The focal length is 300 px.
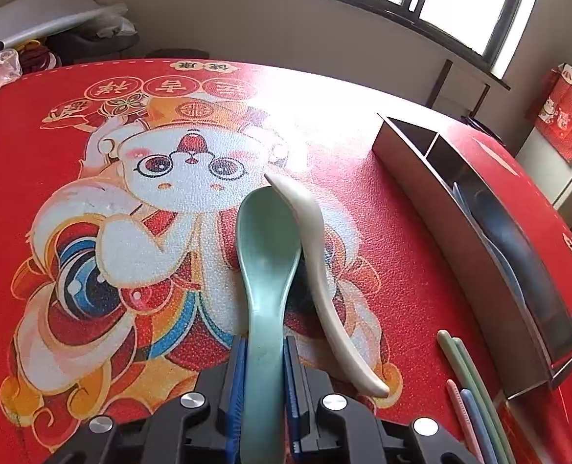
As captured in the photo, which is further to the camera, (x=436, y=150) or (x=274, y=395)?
(x=436, y=150)

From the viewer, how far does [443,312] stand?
17.4 centimetres

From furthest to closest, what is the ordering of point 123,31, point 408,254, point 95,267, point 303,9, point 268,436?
point 303,9 > point 123,31 > point 408,254 > point 95,267 > point 268,436

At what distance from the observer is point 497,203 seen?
0.781ft

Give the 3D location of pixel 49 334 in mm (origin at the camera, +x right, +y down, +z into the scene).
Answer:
(-109, 45, 101)

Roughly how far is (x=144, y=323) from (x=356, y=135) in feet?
0.950

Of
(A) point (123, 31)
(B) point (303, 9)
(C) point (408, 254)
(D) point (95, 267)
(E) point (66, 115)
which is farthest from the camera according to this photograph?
(B) point (303, 9)

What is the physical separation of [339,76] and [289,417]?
52.47 inches

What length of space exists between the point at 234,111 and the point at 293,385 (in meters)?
0.275

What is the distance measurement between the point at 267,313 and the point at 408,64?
1.445 metres

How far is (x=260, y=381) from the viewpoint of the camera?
0.098m

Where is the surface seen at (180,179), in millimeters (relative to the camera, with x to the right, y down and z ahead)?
(-72, -37, 196)

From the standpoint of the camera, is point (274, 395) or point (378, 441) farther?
point (274, 395)

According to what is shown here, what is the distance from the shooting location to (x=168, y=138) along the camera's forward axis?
0.751 feet

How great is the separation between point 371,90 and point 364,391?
53.1 centimetres

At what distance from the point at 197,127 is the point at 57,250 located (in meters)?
0.165

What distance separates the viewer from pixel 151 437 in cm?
5.4

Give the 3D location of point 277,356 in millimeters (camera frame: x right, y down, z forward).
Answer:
(-3, 47, 106)

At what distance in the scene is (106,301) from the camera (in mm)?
123

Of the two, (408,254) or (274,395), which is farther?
(408,254)

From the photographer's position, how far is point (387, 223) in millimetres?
221

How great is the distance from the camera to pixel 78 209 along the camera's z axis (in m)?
0.156

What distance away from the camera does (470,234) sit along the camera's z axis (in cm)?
18.5
